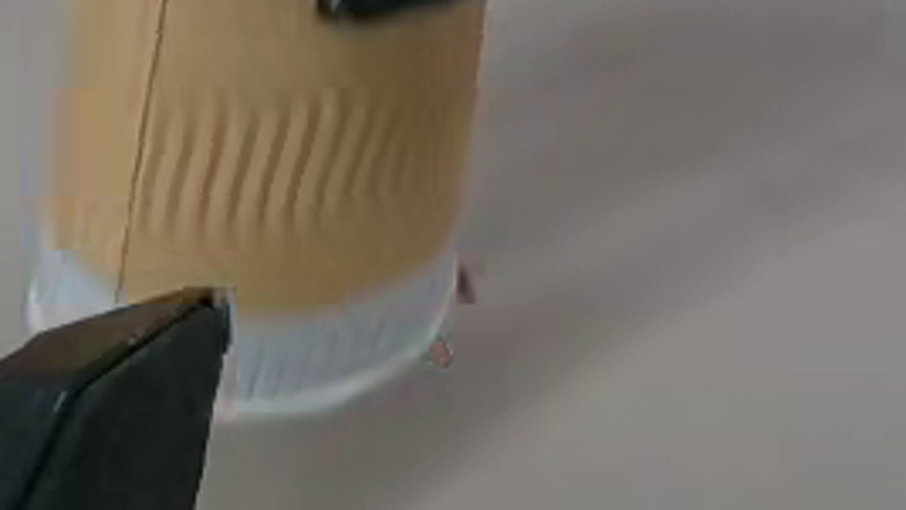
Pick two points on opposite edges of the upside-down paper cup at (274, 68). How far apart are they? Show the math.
Actual span ≈ 5.9 cm
Edges: (67, 43), (476, 94)
Span in pixels = sqrt((476 - 67)^2 + (94 - 43)^2) = 412 px
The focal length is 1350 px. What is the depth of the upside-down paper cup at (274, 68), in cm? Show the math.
Depth = focal length * actual span / span in pixels = 1350 * 5.9 / 412 = 19.3 cm
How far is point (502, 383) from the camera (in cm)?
28.0
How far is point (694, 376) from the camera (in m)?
0.28
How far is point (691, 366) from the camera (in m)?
0.28
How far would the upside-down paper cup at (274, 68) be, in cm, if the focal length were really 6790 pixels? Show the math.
Depth = focal length * actual span / span in pixels = 6790 * 5.9 / 412 = 97.2 cm
